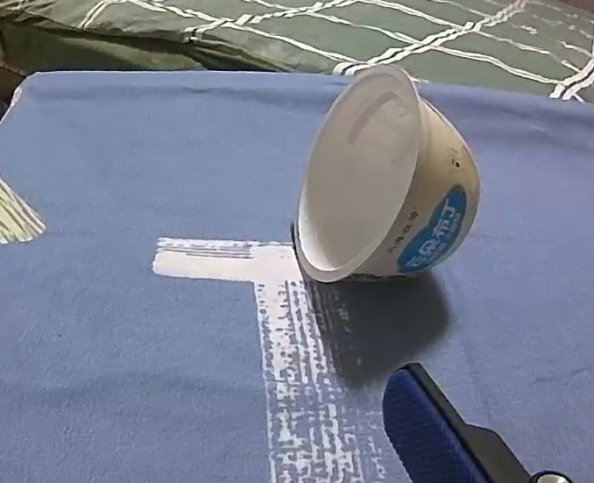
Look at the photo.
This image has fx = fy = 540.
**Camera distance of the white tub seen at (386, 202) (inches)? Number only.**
7.9

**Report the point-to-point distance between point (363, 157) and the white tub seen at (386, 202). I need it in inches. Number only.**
1.2

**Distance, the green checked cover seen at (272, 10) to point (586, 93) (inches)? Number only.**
30.7

